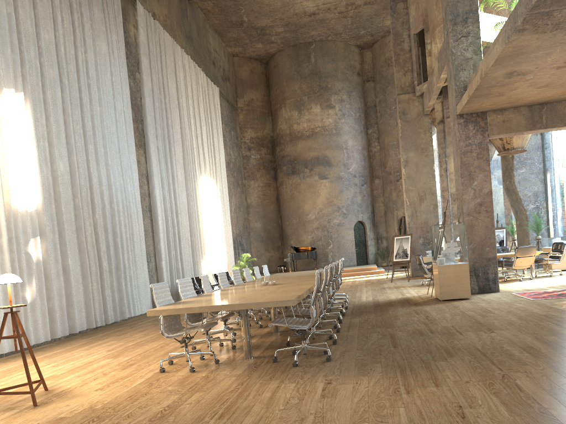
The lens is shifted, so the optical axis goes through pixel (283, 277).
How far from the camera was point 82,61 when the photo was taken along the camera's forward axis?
10508 mm

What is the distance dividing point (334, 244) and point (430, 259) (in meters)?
8.55

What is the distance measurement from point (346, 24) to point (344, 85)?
277cm

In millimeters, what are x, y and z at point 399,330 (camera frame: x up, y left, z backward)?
(-750, -1659, -6893)

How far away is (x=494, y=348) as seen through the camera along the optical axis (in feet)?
17.3

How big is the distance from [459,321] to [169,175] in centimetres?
1032

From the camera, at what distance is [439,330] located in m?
6.57

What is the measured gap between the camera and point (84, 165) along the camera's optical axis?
10.2m

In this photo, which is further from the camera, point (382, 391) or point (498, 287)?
point (498, 287)

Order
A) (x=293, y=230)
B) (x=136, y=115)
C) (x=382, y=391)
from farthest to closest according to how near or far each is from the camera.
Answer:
(x=293, y=230) → (x=136, y=115) → (x=382, y=391)

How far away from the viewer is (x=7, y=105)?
321 inches

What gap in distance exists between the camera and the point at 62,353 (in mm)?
7611

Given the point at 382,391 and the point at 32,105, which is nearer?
the point at 382,391

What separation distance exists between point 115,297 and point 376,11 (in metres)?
17.9

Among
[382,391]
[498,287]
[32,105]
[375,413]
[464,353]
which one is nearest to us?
[375,413]

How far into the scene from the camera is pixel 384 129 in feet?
81.2

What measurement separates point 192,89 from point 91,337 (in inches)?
454

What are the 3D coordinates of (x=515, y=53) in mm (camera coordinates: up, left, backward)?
(3294, -3425, -7141)

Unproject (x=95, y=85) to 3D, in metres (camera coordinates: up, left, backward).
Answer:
(4.36, 4.24, -11.02)

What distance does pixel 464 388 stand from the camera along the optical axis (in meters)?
3.94

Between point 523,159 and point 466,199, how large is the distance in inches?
290

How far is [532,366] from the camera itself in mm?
4407

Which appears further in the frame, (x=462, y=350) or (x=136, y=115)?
(x=136, y=115)
